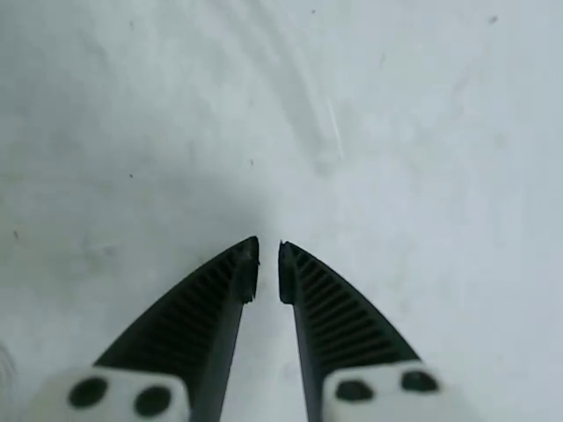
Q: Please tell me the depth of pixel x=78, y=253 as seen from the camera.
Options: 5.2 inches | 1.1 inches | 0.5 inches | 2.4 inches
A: 5.2 inches
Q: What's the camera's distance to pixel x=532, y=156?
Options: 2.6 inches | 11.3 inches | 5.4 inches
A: 5.4 inches
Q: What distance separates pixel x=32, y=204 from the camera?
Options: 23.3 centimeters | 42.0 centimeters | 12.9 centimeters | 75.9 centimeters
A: 12.9 centimeters
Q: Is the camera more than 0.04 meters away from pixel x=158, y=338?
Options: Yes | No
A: Yes
